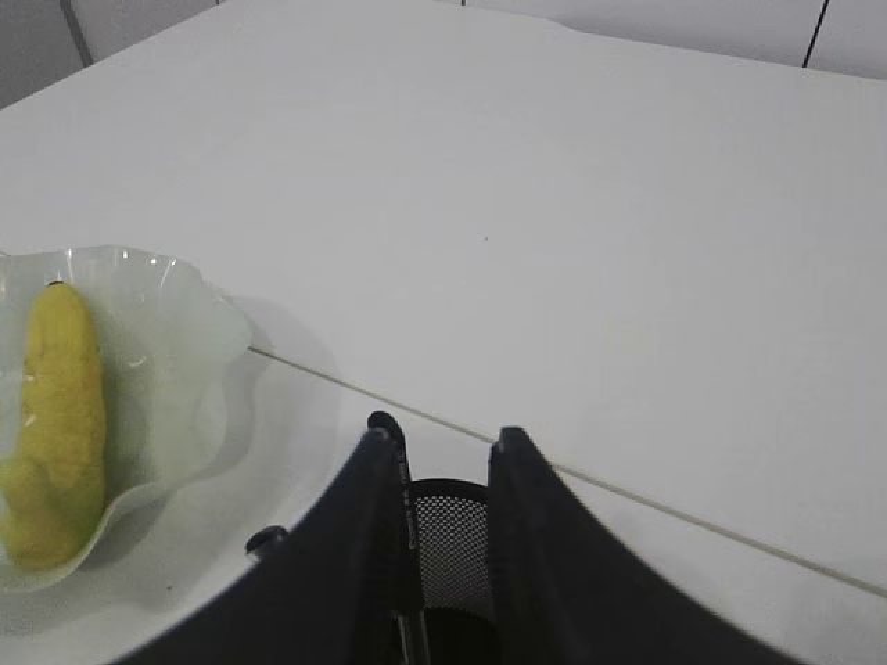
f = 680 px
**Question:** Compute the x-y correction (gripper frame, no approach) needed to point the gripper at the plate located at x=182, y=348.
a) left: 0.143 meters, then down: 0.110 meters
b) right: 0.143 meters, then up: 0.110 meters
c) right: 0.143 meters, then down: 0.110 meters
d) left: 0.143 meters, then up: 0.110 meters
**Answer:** a) left: 0.143 meters, then down: 0.110 meters

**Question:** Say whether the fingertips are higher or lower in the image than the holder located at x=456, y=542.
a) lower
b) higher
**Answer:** b) higher

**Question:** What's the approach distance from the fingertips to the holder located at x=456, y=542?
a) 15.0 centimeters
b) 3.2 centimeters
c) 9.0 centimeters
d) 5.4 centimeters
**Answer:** c) 9.0 centimeters

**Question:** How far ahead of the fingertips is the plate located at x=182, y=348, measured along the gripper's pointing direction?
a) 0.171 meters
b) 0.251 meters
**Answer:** b) 0.251 meters

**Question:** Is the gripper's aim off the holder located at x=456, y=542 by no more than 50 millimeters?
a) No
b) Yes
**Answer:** a) No

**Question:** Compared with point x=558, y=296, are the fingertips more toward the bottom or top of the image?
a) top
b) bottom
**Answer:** b) bottom

